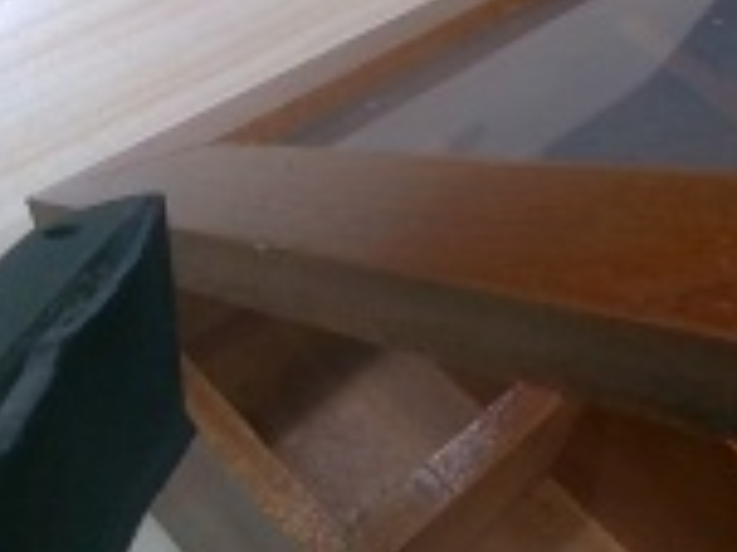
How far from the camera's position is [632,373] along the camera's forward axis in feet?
0.282

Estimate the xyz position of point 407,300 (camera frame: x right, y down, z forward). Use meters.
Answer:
(0.004, 0.002, 0.108)

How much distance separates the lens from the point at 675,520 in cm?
20.7

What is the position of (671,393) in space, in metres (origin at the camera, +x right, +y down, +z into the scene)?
(0.024, 0.009, 0.083)

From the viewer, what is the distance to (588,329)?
0.088 metres

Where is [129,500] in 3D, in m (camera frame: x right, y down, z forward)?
(-0.019, 0.018, 0.088)

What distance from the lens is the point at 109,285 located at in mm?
84

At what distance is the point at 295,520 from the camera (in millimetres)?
150

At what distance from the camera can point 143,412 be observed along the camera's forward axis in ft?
0.293

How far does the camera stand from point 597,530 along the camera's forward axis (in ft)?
0.693

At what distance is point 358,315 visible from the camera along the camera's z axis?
0.394 feet

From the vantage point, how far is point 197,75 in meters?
0.270
